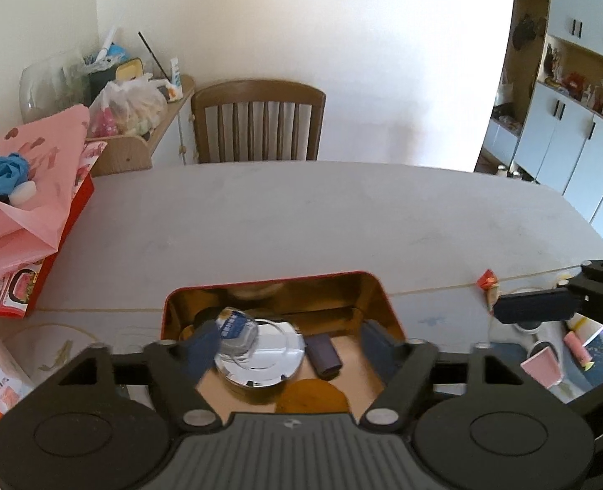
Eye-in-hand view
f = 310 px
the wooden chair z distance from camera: 0.95 m
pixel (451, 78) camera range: 1.06 m
